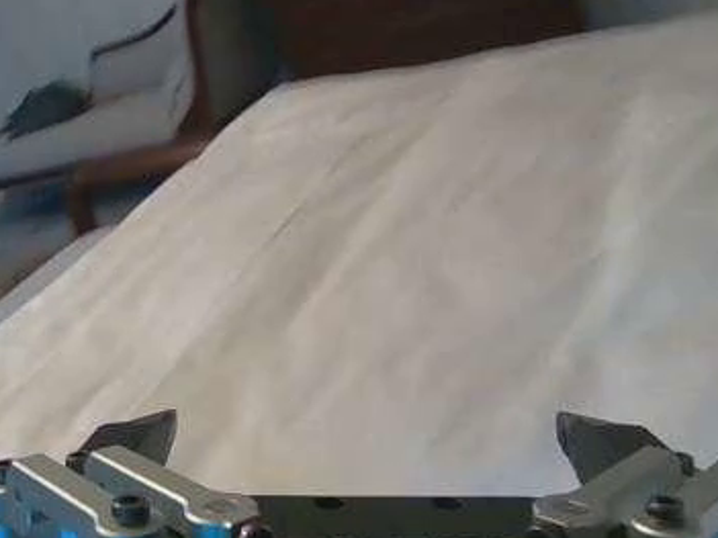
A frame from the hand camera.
**How far from the camera would you say the spot at pixel (35, 156) is?
1: 13.0 inches
2: 28.3 inches
3: 134.1 inches
4: 61.7 inches**
3

**Along the viewing direction, how far away is the spot at pixel (205, 238)?
1: 24.9 inches
2: 15.8 inches
3: 39.3 inches**
3

**Which has more distance from the camera: the spot at pixel (418, 84) or the spot at pixel (144, 248)?
1: the spot at pixel (418, 84)
2: the spot at pixel (144, 248)**
1

